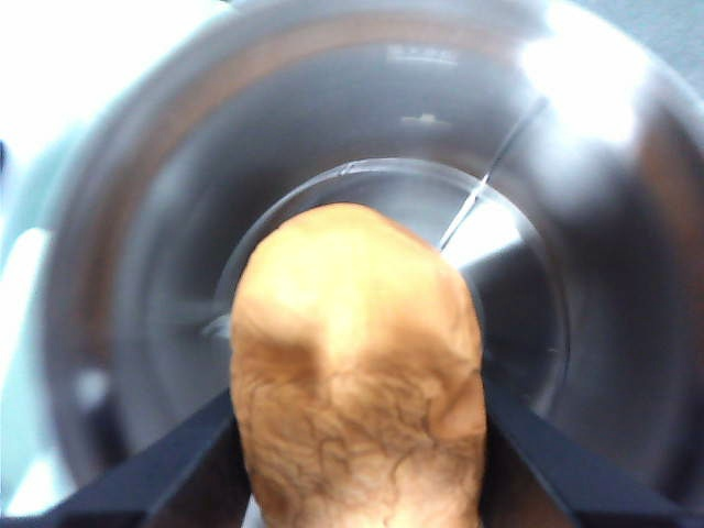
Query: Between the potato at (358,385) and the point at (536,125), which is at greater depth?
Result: the point at (536,125)
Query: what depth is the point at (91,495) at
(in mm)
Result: 71 mm
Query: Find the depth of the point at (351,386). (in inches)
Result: 3.1 in
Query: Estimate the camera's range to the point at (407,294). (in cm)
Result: 8.2 cm
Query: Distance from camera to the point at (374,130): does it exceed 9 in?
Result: no
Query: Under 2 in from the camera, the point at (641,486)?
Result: no
